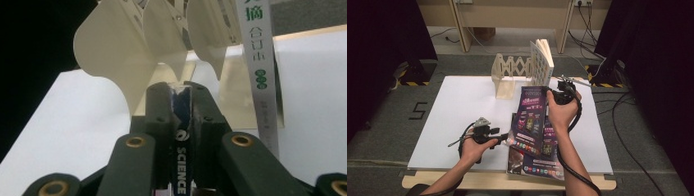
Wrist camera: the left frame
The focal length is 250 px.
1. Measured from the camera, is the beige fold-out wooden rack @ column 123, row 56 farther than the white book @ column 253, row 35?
yes
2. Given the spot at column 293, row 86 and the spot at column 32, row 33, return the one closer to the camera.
spot at column 293, row 86
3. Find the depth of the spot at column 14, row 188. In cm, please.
43.1
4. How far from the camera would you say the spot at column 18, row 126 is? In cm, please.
131.9
